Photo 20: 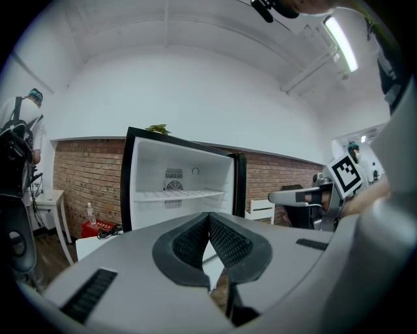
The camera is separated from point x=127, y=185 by 7 inches.
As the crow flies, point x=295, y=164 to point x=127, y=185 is 82 inches.
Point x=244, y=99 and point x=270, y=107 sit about 20 inches from each other.
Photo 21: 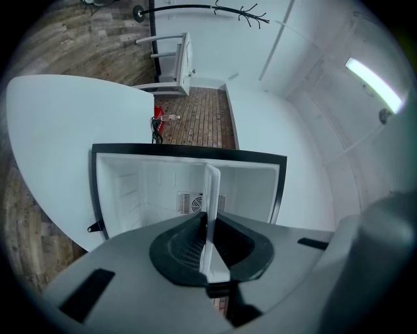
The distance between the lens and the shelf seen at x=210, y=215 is 4 inches.
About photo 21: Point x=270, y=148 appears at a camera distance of 41 inches.
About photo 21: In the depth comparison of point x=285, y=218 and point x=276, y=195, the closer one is point x=276, y=195.
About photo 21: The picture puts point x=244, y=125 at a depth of 44 inches.
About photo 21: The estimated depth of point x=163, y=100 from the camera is 52 inches.
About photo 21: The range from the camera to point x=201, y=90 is 62 inches.
